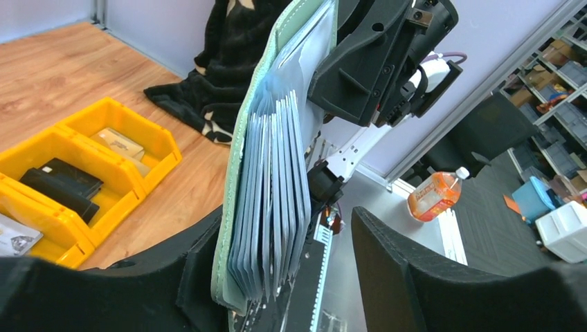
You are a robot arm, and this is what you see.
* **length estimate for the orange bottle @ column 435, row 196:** 0.208 meters.
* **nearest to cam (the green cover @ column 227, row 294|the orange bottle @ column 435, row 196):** The green cover.
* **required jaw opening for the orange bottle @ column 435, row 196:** 0.105 meters.
